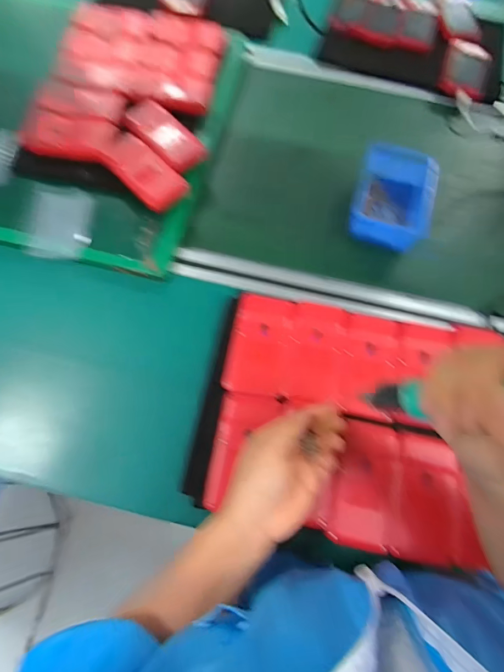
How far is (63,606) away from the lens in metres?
1.007

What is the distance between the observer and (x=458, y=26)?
2.455ft

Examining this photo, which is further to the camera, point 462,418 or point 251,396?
point 251,396

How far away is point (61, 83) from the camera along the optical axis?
56.9 cm

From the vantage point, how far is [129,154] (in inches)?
21.37

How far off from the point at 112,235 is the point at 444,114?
63.2 centimetres

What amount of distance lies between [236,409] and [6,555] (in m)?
1.025

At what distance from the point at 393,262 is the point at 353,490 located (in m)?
0.326

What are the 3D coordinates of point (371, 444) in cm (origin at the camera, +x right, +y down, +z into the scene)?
(12.9, 11.7, 39.6)

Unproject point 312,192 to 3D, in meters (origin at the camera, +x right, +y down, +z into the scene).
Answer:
(0.089, -0.210, 0.543)

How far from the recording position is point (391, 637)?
0.246 metres

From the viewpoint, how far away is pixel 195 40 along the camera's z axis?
0.623 meters

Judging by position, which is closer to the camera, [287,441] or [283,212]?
[287,441]

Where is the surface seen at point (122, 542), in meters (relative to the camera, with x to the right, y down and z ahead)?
(-0.367, 0.587, 1.049)

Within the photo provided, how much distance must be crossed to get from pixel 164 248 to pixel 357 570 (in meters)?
0.425

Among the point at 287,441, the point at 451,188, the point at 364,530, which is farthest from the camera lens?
the point at 451,188

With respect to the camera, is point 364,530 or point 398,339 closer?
point 364,530

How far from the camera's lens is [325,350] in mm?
429

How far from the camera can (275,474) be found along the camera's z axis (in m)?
0.310

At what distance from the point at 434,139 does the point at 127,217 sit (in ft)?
1.968

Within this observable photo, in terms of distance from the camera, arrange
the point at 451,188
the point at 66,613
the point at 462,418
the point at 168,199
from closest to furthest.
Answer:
the point at 462,418, the point at 168,199, the point at 451,188, the point at 66,613

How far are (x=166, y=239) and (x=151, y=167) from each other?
0.382 ft

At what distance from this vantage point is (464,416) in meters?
0.205
